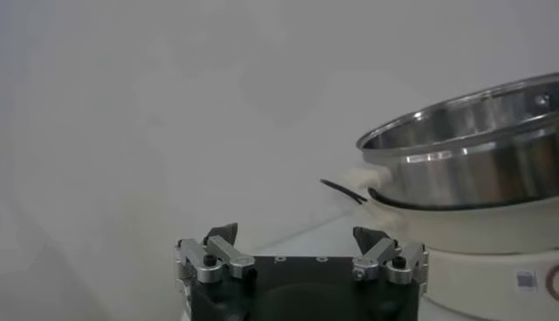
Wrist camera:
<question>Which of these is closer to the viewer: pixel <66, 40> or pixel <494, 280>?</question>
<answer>pixel <494, 280></answer>
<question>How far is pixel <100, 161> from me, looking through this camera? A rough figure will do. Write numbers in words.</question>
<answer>sixty-eight centimetres</answer>
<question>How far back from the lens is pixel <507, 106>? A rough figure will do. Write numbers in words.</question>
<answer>forty-five centimetres</answer>
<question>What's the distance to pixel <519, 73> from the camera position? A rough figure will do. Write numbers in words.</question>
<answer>seventy-seven centimetres</answer>
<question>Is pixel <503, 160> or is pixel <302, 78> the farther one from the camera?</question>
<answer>pixel <302, 78></answer>
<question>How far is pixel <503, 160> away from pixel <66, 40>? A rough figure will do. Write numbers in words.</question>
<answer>eighty-four centimetres</answer>
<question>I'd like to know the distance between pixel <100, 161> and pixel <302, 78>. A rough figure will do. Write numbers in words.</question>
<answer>fifty-three centimetres</answer>
